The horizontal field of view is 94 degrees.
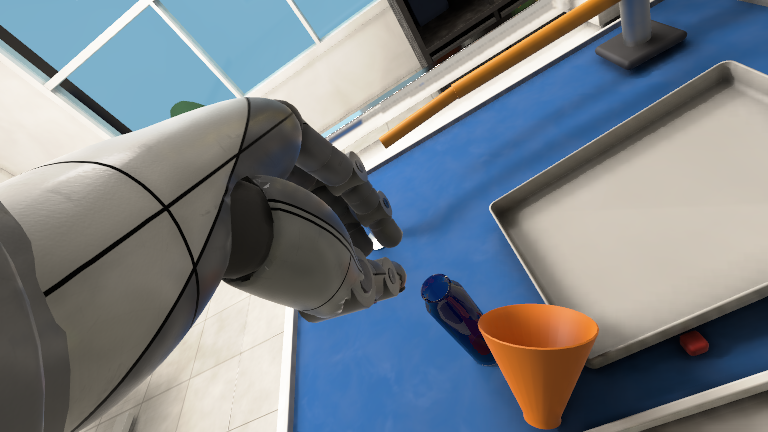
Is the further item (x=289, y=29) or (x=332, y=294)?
(x=289, y=29)

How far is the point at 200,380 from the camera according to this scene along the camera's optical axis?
2057mm

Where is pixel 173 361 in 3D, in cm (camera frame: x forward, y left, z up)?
(231.2, 134.4, -92.9)

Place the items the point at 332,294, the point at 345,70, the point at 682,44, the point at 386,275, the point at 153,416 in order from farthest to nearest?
the point at 345,70 > the point at 153,416 > the point at 682,44 > the point at 386,275 > the point at 332,294

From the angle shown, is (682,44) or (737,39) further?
(682,44)

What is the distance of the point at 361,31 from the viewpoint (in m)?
2.889

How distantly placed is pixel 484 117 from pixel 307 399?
0.559m

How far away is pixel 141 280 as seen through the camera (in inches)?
2.21

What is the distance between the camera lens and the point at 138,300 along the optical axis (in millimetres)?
55

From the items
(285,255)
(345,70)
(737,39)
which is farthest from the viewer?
(345,70)

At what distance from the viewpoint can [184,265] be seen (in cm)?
6.3

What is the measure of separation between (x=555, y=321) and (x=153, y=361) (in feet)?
1.206

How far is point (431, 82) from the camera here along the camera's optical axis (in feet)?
2.625

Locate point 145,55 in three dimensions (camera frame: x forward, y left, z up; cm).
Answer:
(308.0, 202.8, 136.5)

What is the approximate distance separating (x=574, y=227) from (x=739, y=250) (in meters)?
0.139

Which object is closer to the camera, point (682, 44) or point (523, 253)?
point (523, 253)

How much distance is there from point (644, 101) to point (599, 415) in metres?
0.427

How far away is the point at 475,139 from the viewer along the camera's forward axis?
2.155 feet

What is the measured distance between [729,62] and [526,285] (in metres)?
0.325

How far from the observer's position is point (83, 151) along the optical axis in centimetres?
6.8

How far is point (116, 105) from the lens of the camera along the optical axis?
330.6cm

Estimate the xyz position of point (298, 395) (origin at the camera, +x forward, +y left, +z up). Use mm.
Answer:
(507, 120, -251)

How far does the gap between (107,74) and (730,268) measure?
13.444 ft
